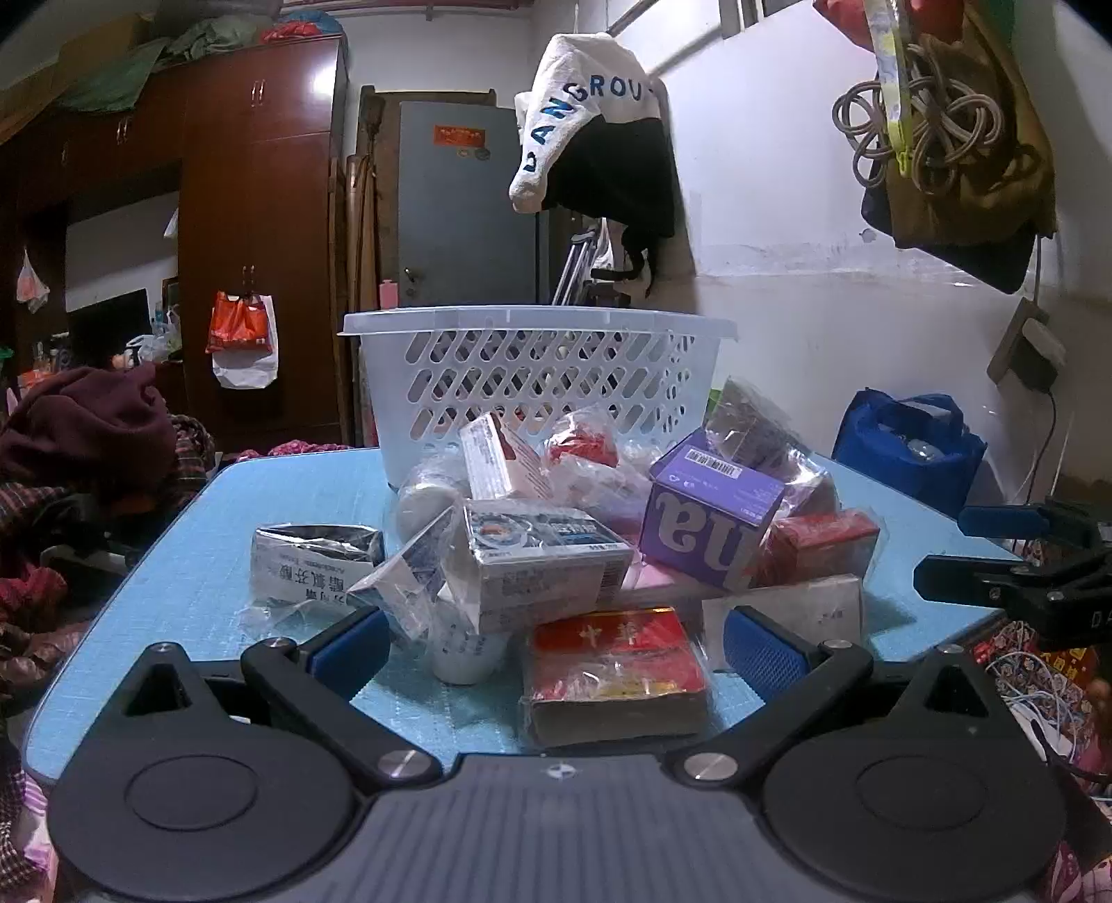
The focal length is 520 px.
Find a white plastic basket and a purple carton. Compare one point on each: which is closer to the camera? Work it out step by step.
White plastic basket: at (550, 369), depth ≈ 34.4 cm
Purple carton: at (709, 525), depth ≈ 20.0 cm
Compare the depths: 20.0 < 34.4
Closer to the camera: purple carton
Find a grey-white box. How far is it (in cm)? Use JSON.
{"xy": [543, 563], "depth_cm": 17.0}
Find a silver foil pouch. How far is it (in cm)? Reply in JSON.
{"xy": [313, 563], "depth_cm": 20.2}
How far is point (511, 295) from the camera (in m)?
2.720
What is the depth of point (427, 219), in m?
2.412
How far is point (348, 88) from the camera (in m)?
2.104
